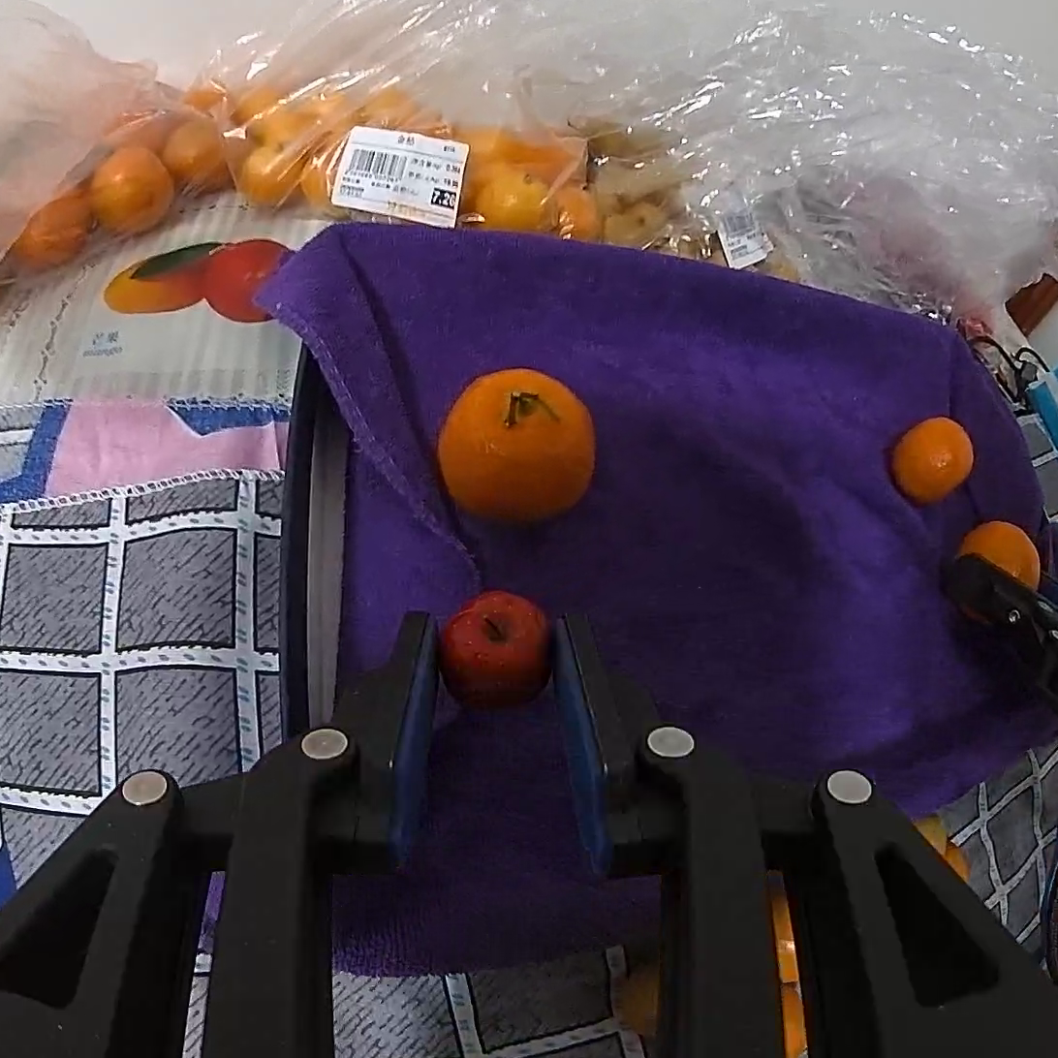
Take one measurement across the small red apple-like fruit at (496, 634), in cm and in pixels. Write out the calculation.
True size: about 2.4 cm
Edges: (496, 591), (496, 707)
Apparent size = 707 - 591 = 116 px
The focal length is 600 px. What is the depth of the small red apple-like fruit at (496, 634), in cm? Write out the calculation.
Depth = focal length * true size / apparent size = 600 * 2.4 / 116 = 12.4 cm
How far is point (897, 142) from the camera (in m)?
0.196
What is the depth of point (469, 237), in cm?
19.1
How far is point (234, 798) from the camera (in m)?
0.067
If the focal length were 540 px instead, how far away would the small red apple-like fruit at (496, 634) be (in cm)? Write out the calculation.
Depth = focal length * true size / apparent size = 540 * 2.4 / 116 = 11.2 cm
